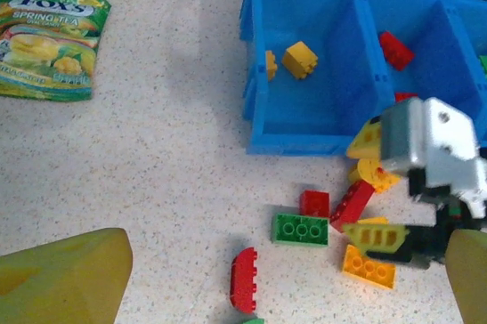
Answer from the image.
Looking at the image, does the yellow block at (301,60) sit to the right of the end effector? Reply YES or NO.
YES
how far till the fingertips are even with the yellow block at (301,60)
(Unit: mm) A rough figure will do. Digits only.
418
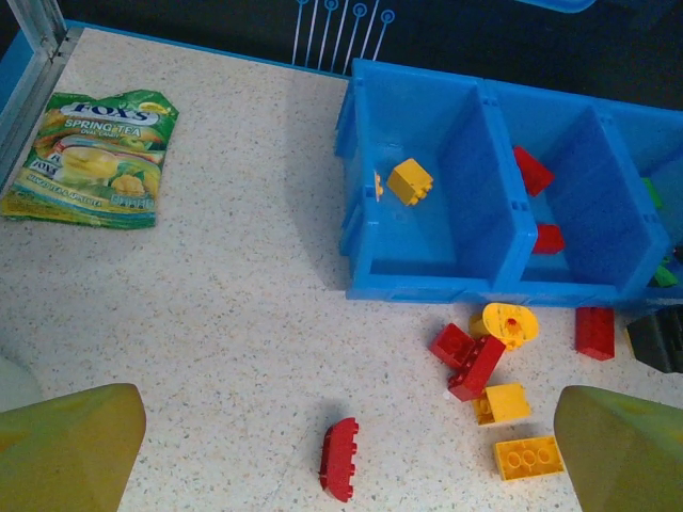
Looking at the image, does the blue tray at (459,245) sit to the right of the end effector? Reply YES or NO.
YES
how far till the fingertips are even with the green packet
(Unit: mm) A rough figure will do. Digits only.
327
